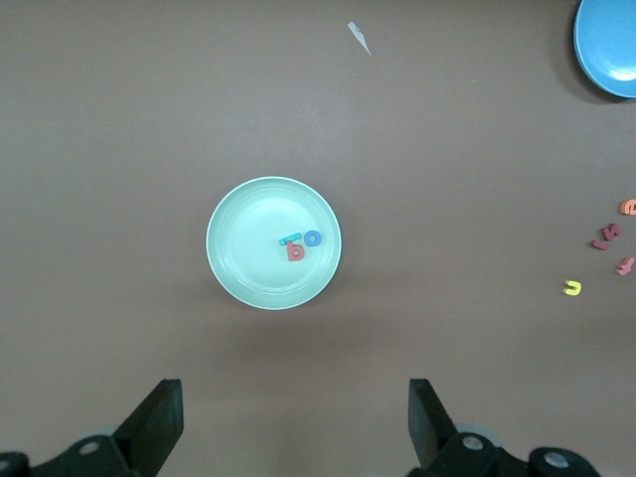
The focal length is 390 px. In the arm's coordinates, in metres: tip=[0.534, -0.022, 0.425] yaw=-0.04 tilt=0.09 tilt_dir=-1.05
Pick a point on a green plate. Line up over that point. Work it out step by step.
Green plate: at (268, 209)
Spot straight below the gripper: (301, 239)
Offset right in the picture ≈ -0.048 m
Offset up in the picture ≈ 0.046 m
Picture right, in the arm's axes = (cos(yaw), sin(yaw)) = (cos(-0.04), sin(-0.04)) = (0.999, -0.040)
Picture up, in the arm's axes = (-sin(yaw), cos(yaw)) = (0.040, 0.999)
Move = offset right × picture right + offset up × picture up = -0.048 × (0.999, -0.040) + 0.046 × (0.040, 0.999) = (-0.046, 0.048) m
Goal = tip + move = (0.534, -0.022) + (-0.046, 0.048) = (0.488, 0.026) m
Distance to move = √((-0.046)² + 0.048²) = 0.066 m
Lined up to begin with (within 0.02 m)? 0.066 ≥ 0.02, so no
